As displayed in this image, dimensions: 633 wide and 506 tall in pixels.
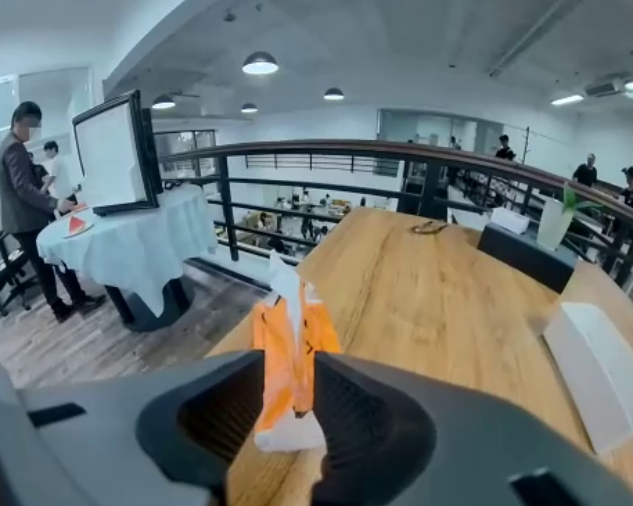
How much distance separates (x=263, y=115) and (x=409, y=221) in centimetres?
672.0

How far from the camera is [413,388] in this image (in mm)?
65

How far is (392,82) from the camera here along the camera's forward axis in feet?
13.63

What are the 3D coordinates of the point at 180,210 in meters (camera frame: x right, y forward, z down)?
(-0.627, 0.843, -0.202)

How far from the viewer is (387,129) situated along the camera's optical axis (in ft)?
17.20

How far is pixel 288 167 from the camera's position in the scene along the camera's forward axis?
6450 mm

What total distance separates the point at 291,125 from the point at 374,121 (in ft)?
7.81

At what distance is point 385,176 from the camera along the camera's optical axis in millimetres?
5463

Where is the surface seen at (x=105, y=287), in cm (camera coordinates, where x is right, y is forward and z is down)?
(-126.3, 89.6, 21.7)

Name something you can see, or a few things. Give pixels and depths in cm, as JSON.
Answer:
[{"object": "tissue pack", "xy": [287, 351], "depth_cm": 16.4}]

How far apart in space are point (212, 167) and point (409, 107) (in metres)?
6.21

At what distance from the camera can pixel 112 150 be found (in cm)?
53.5

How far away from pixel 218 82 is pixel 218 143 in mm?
2020

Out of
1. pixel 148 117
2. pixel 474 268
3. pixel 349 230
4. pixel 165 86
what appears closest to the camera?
pixel 474 268

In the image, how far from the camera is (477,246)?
1.656 ft

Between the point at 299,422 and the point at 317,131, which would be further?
the point at 317,131

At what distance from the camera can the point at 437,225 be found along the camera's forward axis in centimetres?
60.2

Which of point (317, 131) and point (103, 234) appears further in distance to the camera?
point (317, 131)
